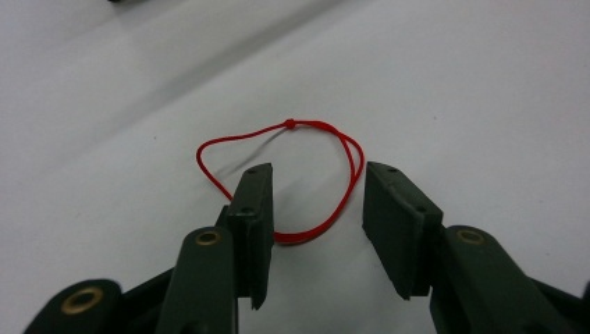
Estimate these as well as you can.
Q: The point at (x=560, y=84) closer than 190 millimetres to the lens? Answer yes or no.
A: Yes
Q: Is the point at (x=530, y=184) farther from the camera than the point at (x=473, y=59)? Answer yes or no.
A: No
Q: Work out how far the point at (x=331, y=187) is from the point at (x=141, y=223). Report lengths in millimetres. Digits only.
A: 76
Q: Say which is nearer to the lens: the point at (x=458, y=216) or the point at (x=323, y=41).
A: point at (x=458, y=216)
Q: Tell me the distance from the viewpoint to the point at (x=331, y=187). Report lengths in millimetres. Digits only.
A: 116
